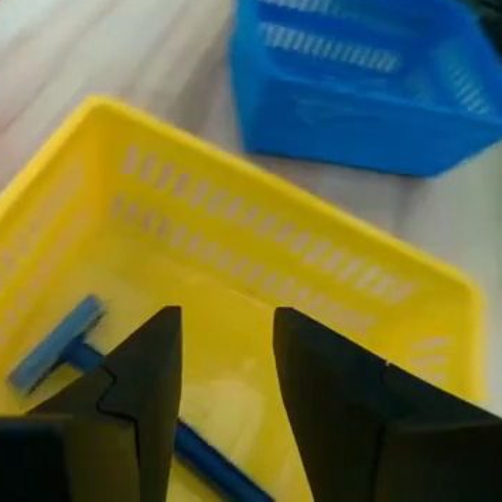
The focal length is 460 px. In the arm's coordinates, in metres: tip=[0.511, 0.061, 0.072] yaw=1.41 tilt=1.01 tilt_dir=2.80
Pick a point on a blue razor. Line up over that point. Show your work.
Blue razor: pixel (61, 344)
Spot straight below the gripper: (164, 416)
Error right in the picture: about -0.039 m
Error up in the picture: about 0.016 m
Picture right, in the arm's axes = (cos(yaw), sin(yaw)) = (cos(1.41), sin(1.41)) = (0.160, 0.987)
Picture up, in the arm's axes = (-sin(yaw), cos(yaw)) = (-0.987, 0.160)
Move = error right * picture right + error up * picture up = -0.039 * (0.160, 0.987) + 0.016 * (-0.987, 0.160) = (-0.022, -0.036) m
New position = tip + move = (0.511, 0.061) + (-0.022, -0.036) = (0.489, 0.025) m
Length of the move = sqrt((-0.022)^2 + (-0.036)^2) = 0.042 m
Lined up before moving (within 0.02 m)? 0.042 >= 0.02, so no
